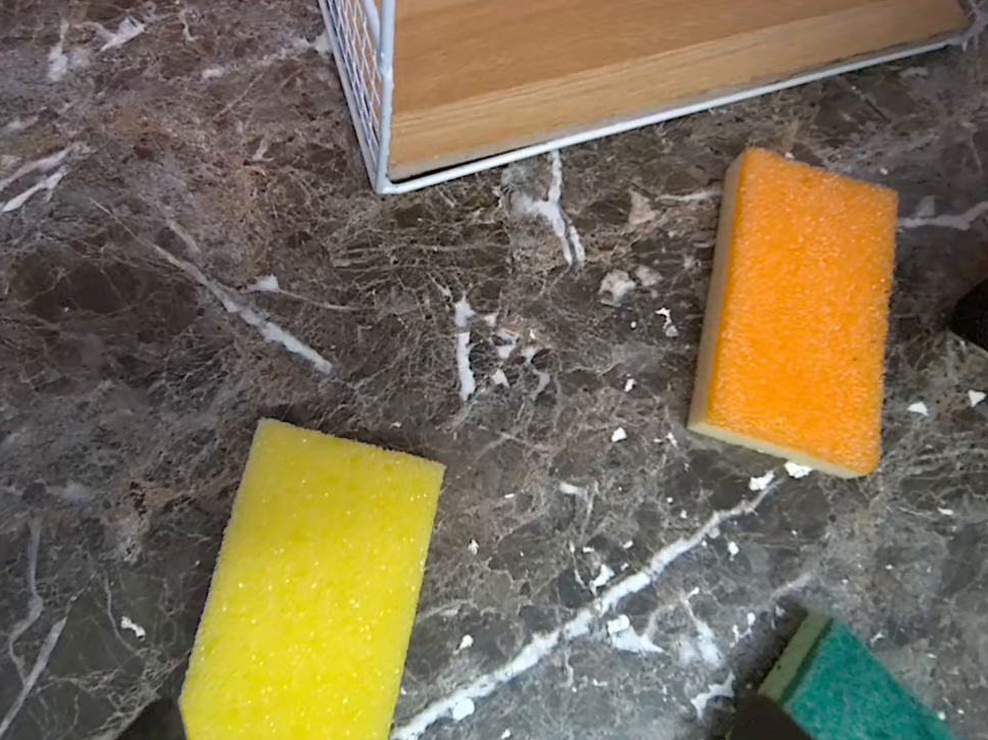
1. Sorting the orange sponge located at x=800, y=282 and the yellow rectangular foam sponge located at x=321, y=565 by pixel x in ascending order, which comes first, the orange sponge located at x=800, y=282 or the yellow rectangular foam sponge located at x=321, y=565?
the yellow rectangular foam sponge
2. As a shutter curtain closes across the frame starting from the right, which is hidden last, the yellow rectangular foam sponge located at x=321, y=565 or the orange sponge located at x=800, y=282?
the yellow rectangular foam sponge
